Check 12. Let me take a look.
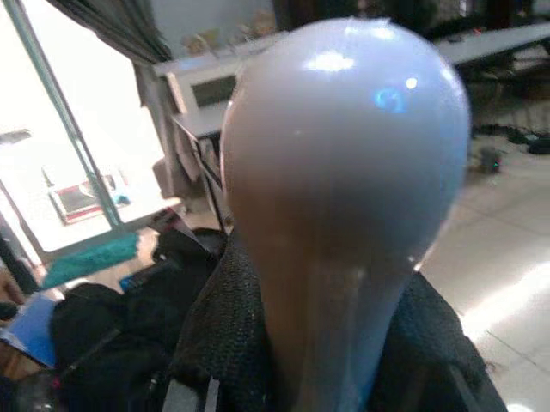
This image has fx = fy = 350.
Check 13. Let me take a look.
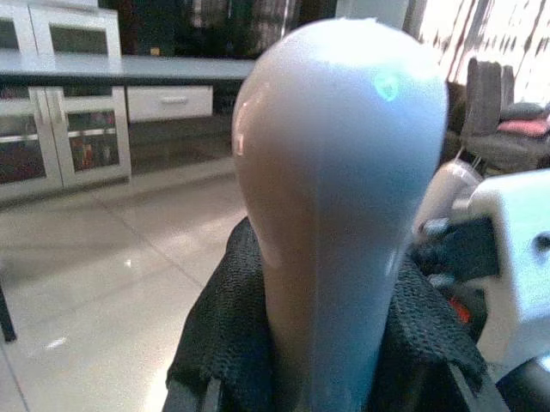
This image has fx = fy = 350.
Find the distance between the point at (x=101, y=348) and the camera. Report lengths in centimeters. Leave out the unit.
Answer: 87.6
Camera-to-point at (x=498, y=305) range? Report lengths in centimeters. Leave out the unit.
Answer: 10.5
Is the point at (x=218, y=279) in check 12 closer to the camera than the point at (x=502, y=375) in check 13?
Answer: Yes
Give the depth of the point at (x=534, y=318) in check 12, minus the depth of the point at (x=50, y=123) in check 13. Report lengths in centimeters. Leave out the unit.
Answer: -46.5
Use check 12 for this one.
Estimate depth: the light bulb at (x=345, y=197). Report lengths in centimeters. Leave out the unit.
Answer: 5.6
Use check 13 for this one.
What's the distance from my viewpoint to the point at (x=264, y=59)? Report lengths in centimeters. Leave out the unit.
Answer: 6.2
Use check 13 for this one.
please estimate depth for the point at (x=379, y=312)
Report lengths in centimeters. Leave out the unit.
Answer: 5.7
